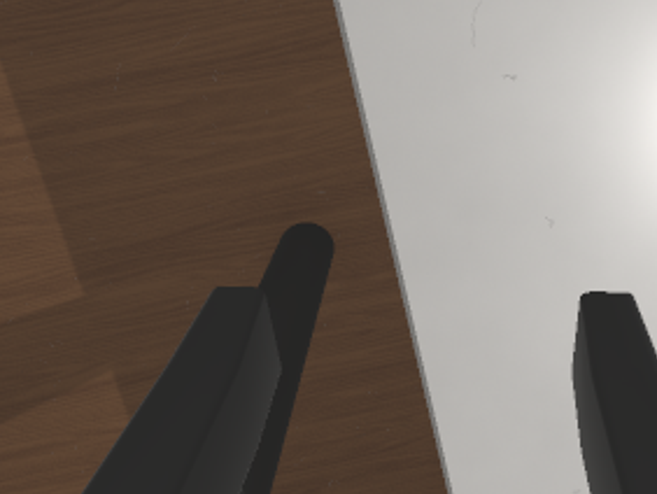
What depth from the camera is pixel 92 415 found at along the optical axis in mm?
1394

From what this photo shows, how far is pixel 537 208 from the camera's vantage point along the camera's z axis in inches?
9.32

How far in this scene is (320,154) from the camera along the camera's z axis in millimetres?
1172

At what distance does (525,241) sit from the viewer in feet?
0.79

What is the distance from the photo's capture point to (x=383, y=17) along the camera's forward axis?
0.22 m

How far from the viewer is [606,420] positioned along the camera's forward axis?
9.8 centimetres

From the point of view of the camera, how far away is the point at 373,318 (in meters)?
1.27

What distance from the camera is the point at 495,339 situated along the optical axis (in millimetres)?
257
